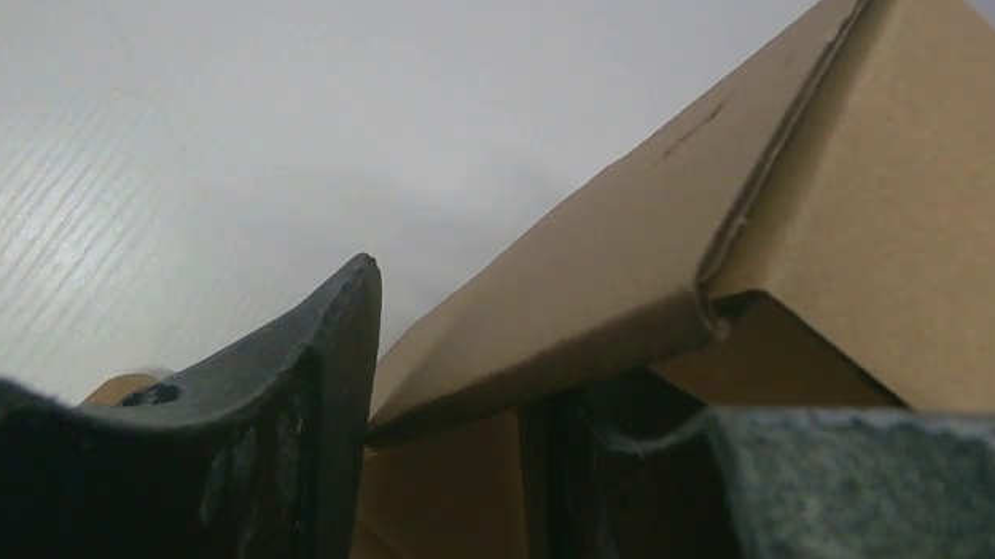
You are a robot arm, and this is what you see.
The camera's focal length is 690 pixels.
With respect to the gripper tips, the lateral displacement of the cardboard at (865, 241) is 0.045 m to the right.
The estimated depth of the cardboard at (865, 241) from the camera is 0.067 m.
